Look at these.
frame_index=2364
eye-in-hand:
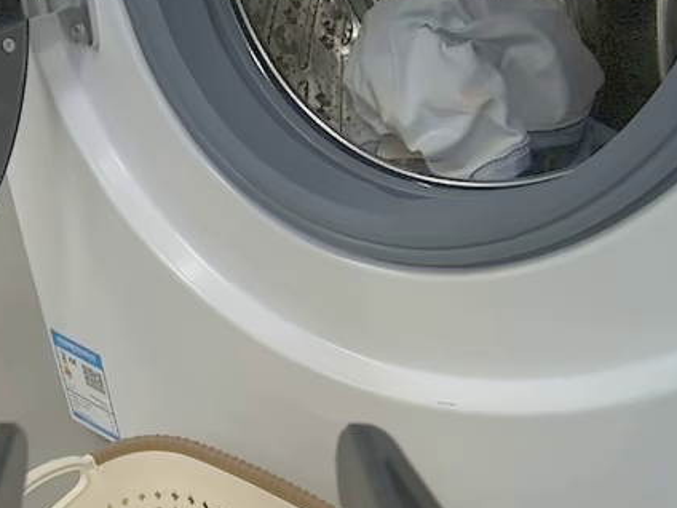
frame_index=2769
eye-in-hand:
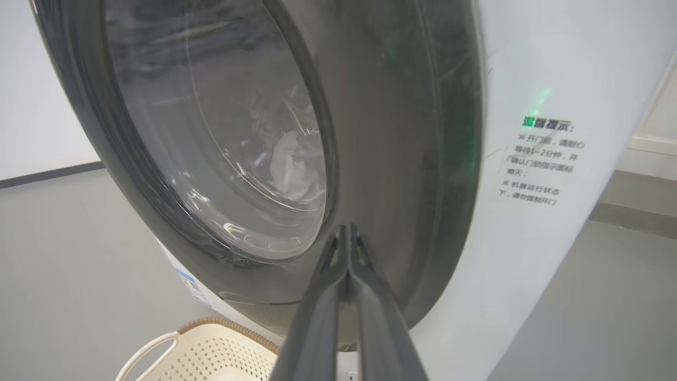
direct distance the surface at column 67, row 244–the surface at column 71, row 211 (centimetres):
23.1
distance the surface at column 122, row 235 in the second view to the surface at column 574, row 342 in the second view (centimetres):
121.8
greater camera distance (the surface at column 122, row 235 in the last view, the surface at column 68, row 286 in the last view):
surface at column 122, row 235 in the last view
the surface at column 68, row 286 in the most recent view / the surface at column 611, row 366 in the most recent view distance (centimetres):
123.6
